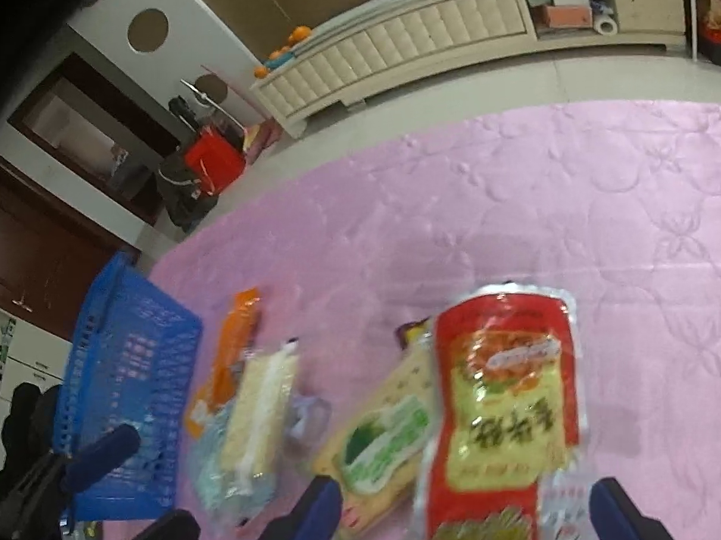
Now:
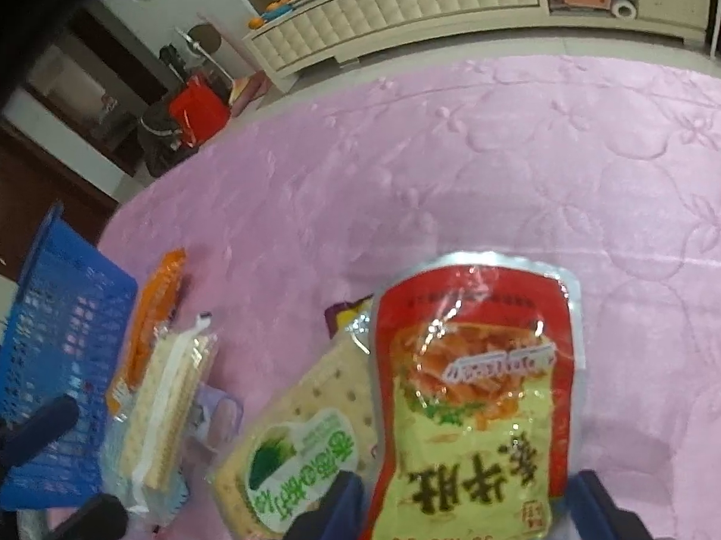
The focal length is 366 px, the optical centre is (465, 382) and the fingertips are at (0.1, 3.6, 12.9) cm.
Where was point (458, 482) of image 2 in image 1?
[502, 429]
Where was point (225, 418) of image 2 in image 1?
[317, 417]
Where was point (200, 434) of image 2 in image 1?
[297, 430]
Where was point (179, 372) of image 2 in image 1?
[276, 383]
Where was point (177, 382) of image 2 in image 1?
[274, 391]
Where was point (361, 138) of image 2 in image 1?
[401, 192]
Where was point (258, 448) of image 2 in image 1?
[353, 432]
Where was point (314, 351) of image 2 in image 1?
[389, 360]
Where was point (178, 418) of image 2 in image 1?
[276, 419]
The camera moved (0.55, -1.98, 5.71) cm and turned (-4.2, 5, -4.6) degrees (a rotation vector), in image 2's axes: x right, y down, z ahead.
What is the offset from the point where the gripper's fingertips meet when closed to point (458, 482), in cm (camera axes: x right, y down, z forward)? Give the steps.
In image 1: (502, 429)
Lens distortion: small
Without the rotation = (502, 429) rotated by (4.2, -5, 4.6) degrees = (467, 403)
Parallax in y = 403 − 482 = -79 px
Pixels from centre = 403 − 382 = 21 px
Depth = (focal length × move down − pixels from centre × move ahead) / parallax = (366 × (-1.98) − 21 × 5.71) / (-79) = (-724.68 − 119.91) / (-79) = -844.59 / (-79) = 10.7 cm
Right of the camera = (x − centre x) × depth / focal length = (458 − 465) × 10.7 / 366 = -0.2 cm
Down from the camera = (y − centre y) × depth / focal length = (482 − 382) × 10.7 / 366 = 2.9 cm
From the fingertips = (right, down, depth) − fingertips = (-0.2, 2.9, 10.7) − (0.1, 3.6, 12.9) = (-0.3, -0.7, -2.2) cm
Would closing now pinch that exact spot? maybe
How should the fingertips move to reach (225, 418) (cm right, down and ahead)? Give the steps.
In image 1: (317, 417)
Lens distortion: too large to triangulate
Depth ≈ 15.0 cm
Right of the camera ≈ -11.7 cm
Down from the camera ≈ 1.8 cm
From the fingertips = (right, down, depth) − fingertips = (-11.7, 1.8, 15.0) − (0.1, 3.6, 12.9) = (-11.8, -1.8, 2.1) cm
Would closing now pinch that exact spot? no
